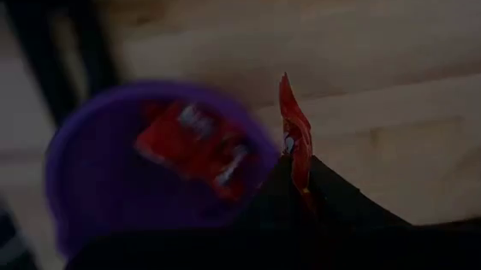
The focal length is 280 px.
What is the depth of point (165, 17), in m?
0.28
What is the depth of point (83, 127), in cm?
18.2
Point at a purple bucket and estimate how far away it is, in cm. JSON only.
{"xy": [115, 193], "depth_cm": 22.6}
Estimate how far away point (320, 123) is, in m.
0.32
